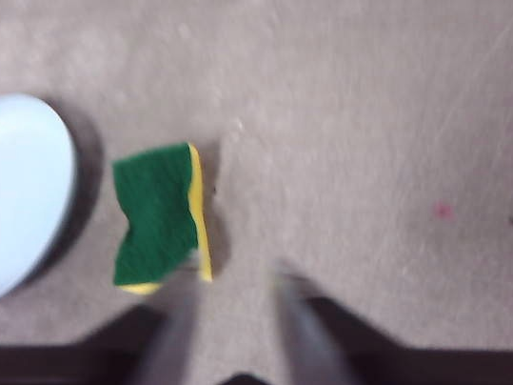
1. I want to know how far the sponge located at (158, 182) is from the camera.
about 30.9 cm
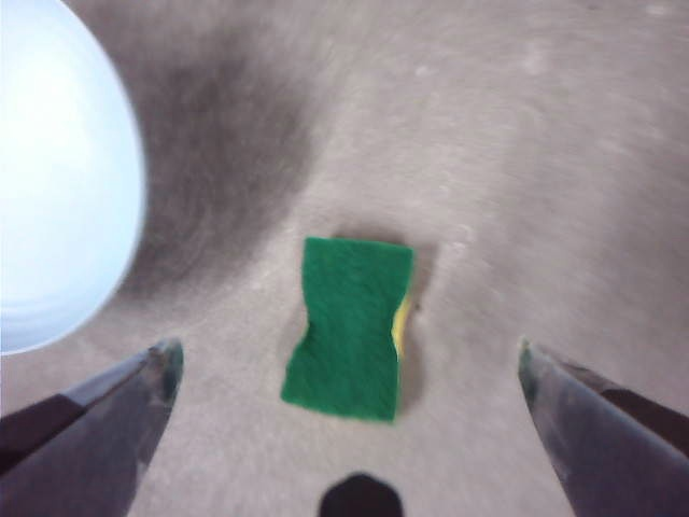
2. I want to know how far the sponge located at (342, 368) is from the camera.
about 26.7 cm
